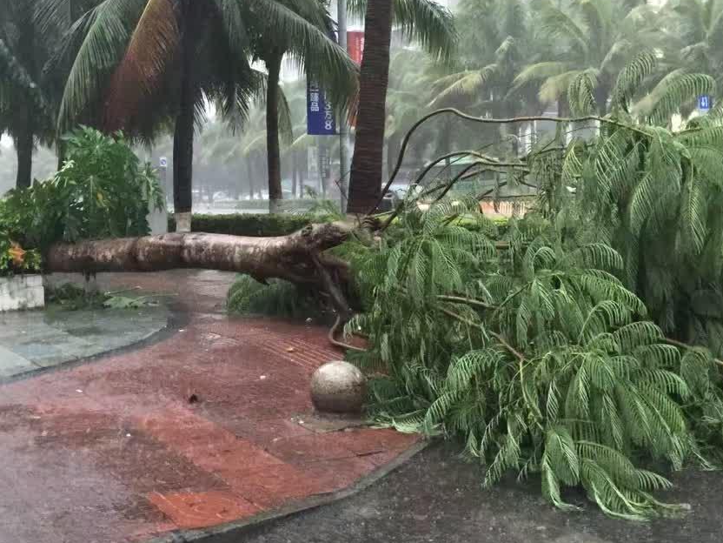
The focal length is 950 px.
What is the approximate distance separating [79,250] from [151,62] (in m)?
4.46

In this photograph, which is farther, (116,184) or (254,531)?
(116,184)

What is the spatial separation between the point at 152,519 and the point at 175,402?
239 centimetres

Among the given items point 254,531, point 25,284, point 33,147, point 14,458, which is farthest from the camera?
point 33,147

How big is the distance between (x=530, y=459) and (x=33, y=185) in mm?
9174

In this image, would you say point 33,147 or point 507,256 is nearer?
point 507,256

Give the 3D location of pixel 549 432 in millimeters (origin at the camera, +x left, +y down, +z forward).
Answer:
(-1050, 897, 5350)

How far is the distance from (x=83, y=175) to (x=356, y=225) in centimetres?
467

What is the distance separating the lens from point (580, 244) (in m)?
6.36

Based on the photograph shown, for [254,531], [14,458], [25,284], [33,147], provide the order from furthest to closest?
[33,147], [25,284], [14,458], [254,531]

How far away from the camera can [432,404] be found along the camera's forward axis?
642 centimetres

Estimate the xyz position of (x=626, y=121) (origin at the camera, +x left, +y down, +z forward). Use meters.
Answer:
(-1.85, -1.05, 6.62)

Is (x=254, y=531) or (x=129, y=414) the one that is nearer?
(x=254, y=531)

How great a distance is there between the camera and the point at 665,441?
5380 mm

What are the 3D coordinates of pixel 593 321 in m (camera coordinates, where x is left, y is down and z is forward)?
(-1.41, 0.30, 5.82)

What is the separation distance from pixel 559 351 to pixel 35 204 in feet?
27.9

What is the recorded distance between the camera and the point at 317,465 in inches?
228

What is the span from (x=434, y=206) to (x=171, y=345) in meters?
3.09

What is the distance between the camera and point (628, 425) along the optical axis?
5.40m

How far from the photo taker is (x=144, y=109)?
1803 cm

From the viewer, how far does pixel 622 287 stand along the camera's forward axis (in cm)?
595

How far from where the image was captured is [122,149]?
497 inches

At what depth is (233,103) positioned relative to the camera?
65.0 feet
